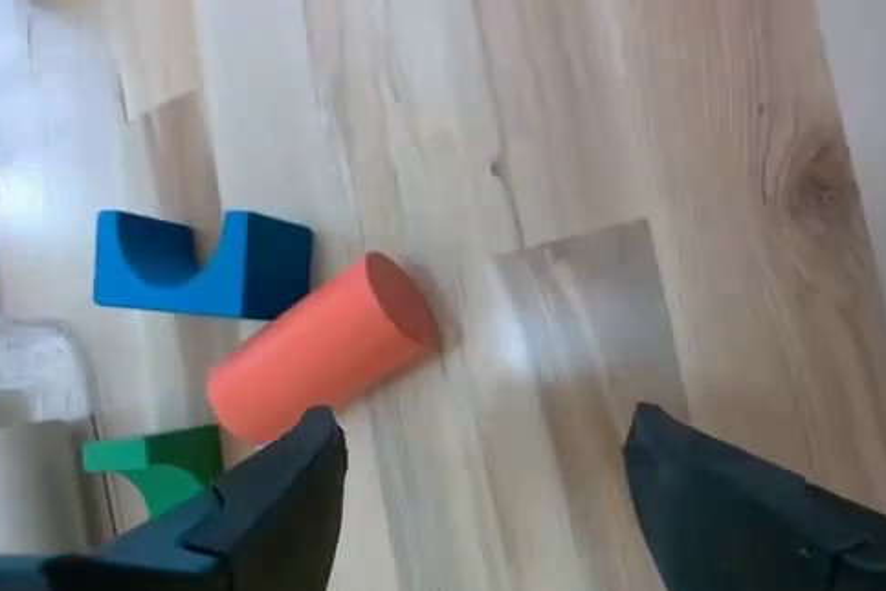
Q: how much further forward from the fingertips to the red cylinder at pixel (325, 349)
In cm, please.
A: 4.4
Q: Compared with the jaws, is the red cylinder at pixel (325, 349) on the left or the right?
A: left
